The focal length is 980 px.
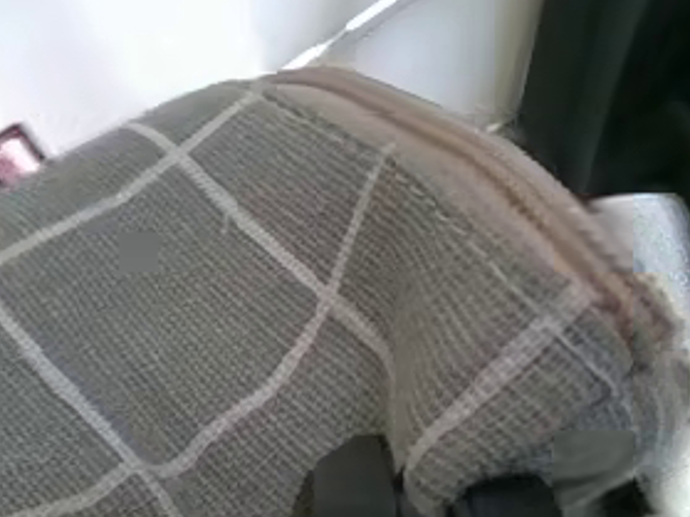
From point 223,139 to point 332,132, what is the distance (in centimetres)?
1.9

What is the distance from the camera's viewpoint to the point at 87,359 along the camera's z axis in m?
0.121

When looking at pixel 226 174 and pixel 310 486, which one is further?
pixel 226 174

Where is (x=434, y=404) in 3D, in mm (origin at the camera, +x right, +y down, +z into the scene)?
(8, 13, 85)

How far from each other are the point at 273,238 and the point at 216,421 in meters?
0.025

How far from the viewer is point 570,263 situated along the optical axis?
89mm

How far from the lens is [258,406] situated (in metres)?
0.112

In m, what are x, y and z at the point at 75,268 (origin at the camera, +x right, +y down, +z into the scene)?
(-0.037, 0.001, 0.133)

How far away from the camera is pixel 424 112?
0.124 m

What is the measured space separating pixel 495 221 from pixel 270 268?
1.40 inches

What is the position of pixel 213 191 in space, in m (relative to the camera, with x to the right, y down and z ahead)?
(-0.018, -0.009, 0.133)

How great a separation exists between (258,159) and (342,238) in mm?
22

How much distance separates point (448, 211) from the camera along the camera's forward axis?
10.2cm

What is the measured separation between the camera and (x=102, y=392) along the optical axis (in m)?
0.117

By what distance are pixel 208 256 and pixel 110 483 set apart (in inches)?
1.33

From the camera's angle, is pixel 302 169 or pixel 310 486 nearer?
pixel 310 486

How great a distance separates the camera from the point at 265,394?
112mm

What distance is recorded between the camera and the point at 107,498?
0.346 feet

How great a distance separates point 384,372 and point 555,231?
0.99 inches

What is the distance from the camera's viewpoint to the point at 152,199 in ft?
0.450
